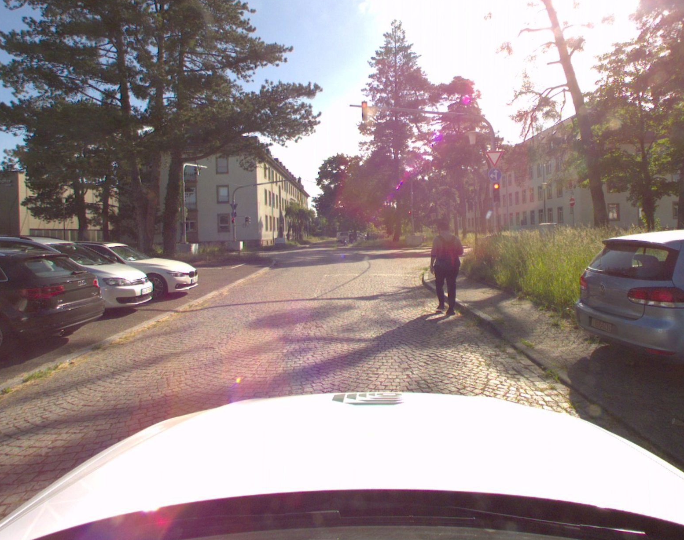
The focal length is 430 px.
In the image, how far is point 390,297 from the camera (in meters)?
10.2

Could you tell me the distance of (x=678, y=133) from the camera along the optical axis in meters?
19.2

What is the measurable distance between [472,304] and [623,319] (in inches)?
160

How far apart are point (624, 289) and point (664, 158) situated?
30.6m

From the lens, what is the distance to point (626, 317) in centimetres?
430

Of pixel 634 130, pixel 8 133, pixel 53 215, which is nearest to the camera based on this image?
pixel 8 133

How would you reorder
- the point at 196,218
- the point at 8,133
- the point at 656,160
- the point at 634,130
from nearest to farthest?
the point at 8,133 < the point at 634,130 < the point at 656,160 < the point at 196,218

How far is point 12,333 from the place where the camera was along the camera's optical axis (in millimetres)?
5925

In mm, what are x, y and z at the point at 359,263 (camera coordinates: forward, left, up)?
(21124, -862, 336)

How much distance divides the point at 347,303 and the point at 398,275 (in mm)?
6363

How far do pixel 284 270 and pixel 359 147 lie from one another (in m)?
31.1

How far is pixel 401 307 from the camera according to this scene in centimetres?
876

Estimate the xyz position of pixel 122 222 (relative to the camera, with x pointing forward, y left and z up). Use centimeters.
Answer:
(5212, 2632, 569)

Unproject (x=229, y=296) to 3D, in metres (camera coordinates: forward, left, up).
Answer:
(11.65, 2.97, -0.67)

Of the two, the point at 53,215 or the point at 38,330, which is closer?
the point at 38,330

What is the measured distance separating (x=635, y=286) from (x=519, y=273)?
5.55 metres

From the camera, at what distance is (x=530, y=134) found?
23791mm

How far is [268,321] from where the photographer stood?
25.6ft

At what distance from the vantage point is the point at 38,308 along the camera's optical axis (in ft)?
19.5

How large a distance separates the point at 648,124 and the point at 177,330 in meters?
31.2

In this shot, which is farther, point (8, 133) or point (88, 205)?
point (88, 205)

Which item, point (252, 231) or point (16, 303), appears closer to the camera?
point (16, 303)

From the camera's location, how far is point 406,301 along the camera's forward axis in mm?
9540
